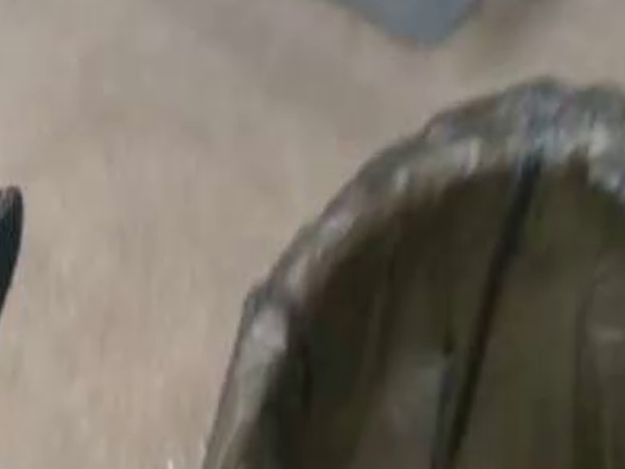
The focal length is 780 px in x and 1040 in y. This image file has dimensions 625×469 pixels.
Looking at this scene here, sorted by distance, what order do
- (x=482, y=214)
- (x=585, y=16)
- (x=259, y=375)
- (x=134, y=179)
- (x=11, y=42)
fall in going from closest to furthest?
(x=259, y=375), (x=482, y=214), (x=134, y=179), (x=11, y=42), (x=585, y=16)

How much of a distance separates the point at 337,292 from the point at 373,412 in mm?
52

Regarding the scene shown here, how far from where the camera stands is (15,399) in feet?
1.543

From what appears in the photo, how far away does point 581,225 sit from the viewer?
26.5 centimetres

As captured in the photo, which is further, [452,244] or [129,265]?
[129,265]

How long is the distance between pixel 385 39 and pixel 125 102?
23.8 cm

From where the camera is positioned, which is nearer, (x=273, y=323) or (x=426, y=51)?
(x=273, y=323)

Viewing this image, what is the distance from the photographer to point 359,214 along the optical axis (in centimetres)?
24.8

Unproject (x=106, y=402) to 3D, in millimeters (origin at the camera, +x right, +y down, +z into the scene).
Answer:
(-128, 78, 478)

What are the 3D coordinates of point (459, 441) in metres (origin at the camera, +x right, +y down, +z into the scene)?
(0.057, 0.060, 0.310)

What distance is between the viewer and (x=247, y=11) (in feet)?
2.356

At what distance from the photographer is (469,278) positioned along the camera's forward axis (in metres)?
0.276

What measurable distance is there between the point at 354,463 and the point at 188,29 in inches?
18.46

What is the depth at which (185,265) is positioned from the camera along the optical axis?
54.7cm

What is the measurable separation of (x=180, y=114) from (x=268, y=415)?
433 mm

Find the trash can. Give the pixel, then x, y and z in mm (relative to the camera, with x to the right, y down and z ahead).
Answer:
[448, 364], at (50, 36, 292)

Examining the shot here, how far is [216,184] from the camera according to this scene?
1.940ft

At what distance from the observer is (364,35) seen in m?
0.713
